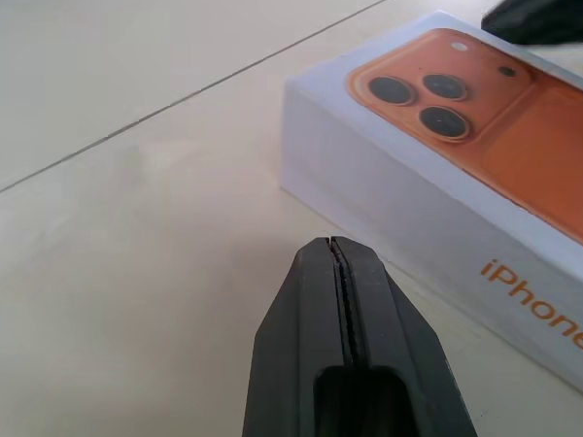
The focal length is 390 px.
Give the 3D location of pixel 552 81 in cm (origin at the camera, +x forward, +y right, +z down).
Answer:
(13.9, 9.7, -5.1)

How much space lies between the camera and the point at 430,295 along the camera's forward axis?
126 mm

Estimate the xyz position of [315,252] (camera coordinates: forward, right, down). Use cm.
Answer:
(8.3, 0.5, 0.7)

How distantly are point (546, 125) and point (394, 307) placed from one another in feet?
0.321

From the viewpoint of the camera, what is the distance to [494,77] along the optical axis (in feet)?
0.448

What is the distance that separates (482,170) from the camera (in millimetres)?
106

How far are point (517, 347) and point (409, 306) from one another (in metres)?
0.072

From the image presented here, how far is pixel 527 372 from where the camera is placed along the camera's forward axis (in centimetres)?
11.4

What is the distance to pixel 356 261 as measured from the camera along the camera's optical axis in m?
0.080

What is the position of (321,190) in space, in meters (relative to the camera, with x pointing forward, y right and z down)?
(0.136, 0.011, -0.010)

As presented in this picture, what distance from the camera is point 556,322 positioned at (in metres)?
0.101

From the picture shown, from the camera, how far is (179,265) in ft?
0.406

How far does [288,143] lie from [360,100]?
3.0cm

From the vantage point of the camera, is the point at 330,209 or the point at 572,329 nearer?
the point at 572,329

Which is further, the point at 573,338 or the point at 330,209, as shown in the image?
the point at 330,209

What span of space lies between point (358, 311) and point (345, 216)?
2.86 inches

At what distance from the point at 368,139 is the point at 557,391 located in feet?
0.307

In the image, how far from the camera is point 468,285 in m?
0.114

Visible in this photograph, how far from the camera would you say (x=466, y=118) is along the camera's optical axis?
120mm

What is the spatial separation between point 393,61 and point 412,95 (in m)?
0.020
